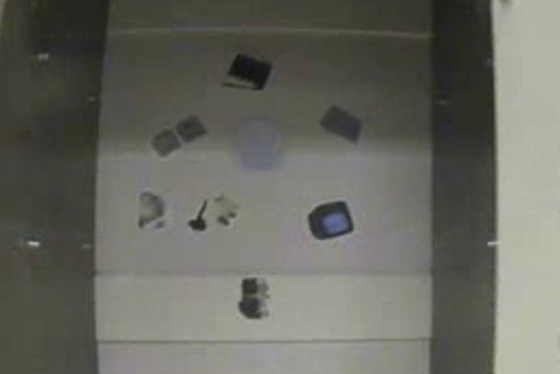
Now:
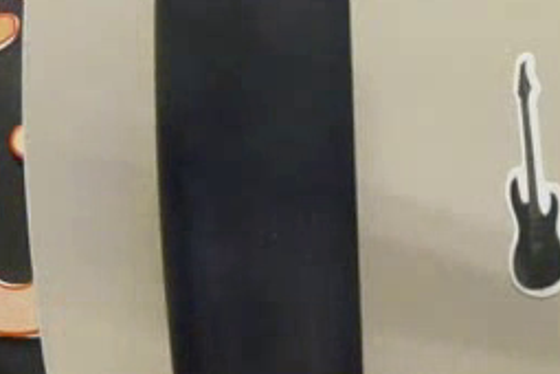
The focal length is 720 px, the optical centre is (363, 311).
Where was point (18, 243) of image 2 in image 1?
out of view
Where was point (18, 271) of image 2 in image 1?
out of view
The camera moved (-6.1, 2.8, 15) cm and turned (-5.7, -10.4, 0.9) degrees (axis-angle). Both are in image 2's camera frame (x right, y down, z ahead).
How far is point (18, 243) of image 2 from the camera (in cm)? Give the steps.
Same point in image 1: out of view, so can't triangulate
Depth ≈ 79.1 cm
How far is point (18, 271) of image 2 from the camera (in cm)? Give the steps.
Same point in image 1: out of view, so can't triangulate
Depth ≈ 79.7 cm
